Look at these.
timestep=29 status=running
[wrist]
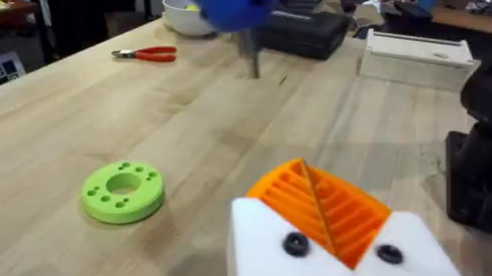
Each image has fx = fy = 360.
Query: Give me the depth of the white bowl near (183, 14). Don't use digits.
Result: eighty-one centimetres
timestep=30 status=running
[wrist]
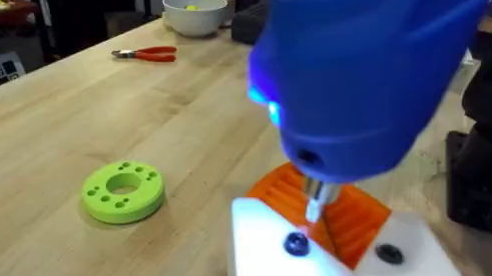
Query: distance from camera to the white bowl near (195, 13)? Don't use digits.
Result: eighty-one centimetres
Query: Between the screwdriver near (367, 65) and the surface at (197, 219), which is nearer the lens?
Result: the screwdriver near (367, 65)
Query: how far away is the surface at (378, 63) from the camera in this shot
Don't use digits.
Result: nine centimetres
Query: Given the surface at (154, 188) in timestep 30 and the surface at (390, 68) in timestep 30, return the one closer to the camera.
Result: the surface at (390, 68) in timestep 30
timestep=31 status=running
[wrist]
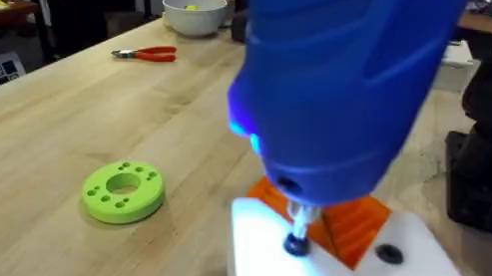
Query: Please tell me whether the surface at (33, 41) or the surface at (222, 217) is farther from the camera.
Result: the surface at (33, 41)
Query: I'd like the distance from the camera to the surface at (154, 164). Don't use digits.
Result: forty-five centimetres
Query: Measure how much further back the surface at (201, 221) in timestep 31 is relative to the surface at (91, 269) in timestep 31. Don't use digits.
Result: six centimetres
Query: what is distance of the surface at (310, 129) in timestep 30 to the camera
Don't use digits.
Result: eleven centimetres
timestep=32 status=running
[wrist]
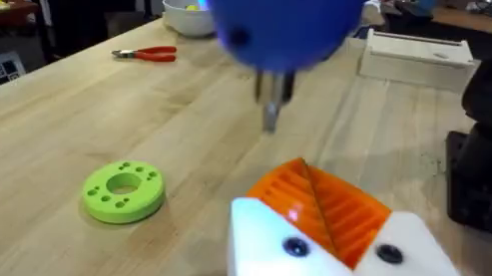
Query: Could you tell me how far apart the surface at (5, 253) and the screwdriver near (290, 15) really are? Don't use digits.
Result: thirty-seven centimetres
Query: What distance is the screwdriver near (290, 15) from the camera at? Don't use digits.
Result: eight centimetres
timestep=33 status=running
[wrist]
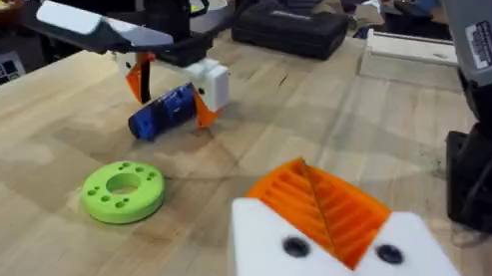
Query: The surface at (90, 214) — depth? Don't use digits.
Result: thirty-seven centimetres
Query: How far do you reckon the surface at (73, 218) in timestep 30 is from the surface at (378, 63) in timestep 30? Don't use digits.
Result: thirty-six centimetres
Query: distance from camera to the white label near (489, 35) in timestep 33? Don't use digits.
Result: thirty-six centimetres
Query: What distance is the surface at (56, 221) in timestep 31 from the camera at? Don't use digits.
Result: thirty-six centimetres
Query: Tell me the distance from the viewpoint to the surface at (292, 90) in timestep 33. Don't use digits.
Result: sixty-six centimetres
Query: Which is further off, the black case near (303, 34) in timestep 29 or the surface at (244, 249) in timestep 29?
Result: the black case near (303, 34) in timestep 29
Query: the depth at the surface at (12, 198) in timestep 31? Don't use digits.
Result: thirty-eight centimetres
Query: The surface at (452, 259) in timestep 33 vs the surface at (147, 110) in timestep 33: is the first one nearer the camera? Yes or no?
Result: yes
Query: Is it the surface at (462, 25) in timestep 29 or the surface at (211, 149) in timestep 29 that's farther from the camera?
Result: the surface at (462, 25) in timestep 29
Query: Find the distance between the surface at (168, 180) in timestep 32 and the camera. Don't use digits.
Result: forty-three centimetres
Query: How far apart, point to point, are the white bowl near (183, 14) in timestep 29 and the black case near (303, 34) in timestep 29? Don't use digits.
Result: twenty-seven centimetres
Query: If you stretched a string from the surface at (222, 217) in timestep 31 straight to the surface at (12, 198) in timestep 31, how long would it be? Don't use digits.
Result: twenty-four centimetres
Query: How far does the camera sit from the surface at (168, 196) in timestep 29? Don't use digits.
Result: forty-one centimetres
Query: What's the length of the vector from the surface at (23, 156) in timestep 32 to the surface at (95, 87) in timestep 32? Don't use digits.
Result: twenty-one centimetres
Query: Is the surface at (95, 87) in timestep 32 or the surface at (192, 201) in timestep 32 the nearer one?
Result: the surface at (192, 201) in timestep 32
